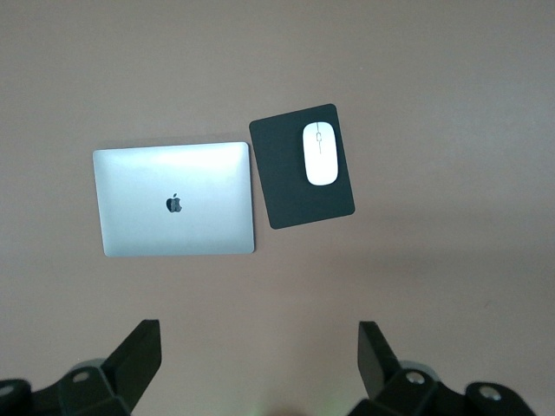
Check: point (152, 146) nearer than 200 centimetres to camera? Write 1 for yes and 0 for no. 1
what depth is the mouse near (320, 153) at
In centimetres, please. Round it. Approx. 60 centimetres.
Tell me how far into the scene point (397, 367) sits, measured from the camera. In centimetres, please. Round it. Approx. 12 centimetres.
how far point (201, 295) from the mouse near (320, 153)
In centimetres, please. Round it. Approx. 37 centimetres.
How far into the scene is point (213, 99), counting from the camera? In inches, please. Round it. Approx. 25 inches.
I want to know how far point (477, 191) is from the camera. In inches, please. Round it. Approx. 24 inches.
